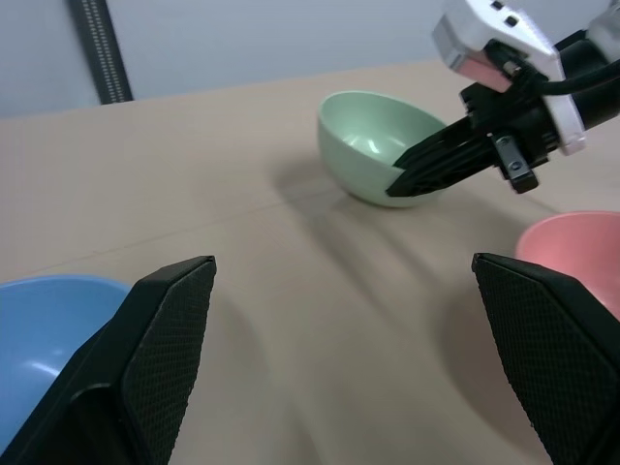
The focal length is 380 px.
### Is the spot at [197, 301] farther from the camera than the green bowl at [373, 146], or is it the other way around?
The green bowl at [373, 146]

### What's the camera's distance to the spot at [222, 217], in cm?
Approximately 34.2cm

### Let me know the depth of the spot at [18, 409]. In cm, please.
Approximately 19.8cm

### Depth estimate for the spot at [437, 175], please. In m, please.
Approximately 0.260m

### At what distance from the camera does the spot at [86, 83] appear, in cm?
Approximately 78.5cm

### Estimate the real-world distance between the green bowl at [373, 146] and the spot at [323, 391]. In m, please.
Approximately 0.251m

